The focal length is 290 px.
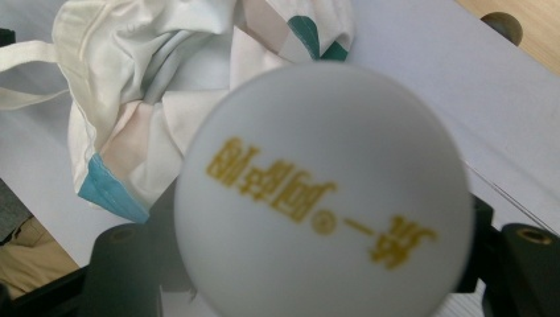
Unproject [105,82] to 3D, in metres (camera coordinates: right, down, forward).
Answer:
(-0.173, -0.075, 0.283)

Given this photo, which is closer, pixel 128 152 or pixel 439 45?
pixel 128 152

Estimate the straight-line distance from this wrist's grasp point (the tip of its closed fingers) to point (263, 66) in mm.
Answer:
186

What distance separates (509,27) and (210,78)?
1.116 feet

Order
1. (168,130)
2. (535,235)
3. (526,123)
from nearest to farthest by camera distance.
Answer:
(535,235) < (168,130) < (526,123)

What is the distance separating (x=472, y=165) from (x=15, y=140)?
537 mm

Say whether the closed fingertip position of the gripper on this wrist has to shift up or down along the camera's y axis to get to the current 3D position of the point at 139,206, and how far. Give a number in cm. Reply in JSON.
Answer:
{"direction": "down", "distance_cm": 3.0}

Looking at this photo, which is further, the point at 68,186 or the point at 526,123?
the point at 68,186

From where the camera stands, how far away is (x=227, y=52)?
1.073ft

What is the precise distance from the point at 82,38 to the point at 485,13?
437 millimetres

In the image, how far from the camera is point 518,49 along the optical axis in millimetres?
298

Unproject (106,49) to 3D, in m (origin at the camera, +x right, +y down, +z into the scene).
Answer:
(-0.183, -0.115, 0.301)

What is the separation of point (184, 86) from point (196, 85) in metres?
0.01

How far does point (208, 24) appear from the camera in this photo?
28.1cm

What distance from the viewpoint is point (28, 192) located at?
0.35 metres

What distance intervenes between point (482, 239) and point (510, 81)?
0.30 meters

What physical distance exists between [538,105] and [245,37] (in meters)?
0.30

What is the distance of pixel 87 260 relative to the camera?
332mm

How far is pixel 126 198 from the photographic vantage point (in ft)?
0.70

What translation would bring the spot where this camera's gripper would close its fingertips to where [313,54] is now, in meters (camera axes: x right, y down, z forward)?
(0.018, -0.087, 0.112)

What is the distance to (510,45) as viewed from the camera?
299 mm

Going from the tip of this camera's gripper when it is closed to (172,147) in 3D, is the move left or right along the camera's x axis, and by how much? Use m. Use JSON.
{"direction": "left", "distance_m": 0.106}

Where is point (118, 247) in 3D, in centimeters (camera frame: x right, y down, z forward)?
(-3.8, 2.1, 6.7)

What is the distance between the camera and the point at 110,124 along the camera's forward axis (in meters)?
0.28

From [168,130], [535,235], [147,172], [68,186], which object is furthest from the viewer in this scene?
[68,186]

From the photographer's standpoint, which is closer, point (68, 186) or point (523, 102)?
point (523, 102)

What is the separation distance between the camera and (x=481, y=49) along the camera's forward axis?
301 millimetres
